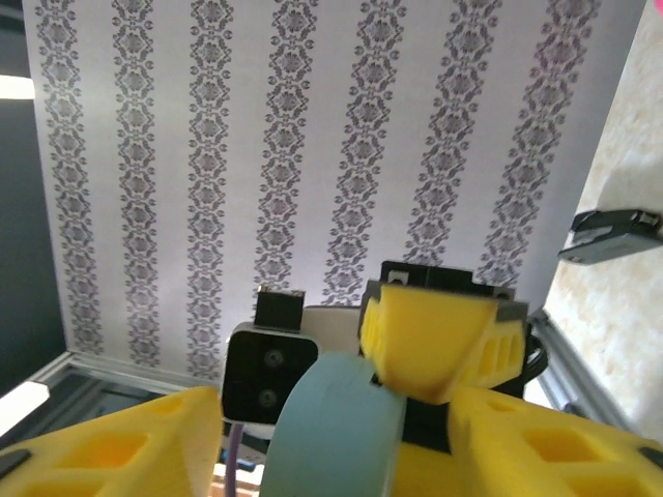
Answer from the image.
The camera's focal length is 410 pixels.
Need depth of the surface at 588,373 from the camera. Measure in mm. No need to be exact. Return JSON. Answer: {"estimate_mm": 503}
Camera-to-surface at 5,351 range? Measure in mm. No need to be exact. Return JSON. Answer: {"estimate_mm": 1891}
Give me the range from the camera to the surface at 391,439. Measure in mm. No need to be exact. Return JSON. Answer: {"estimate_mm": 82}
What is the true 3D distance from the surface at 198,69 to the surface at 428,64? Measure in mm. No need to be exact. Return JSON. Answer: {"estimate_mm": 375}
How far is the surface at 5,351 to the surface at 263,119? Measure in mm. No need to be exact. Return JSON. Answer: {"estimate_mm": 1981}
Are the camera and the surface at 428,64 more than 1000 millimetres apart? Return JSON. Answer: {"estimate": false}
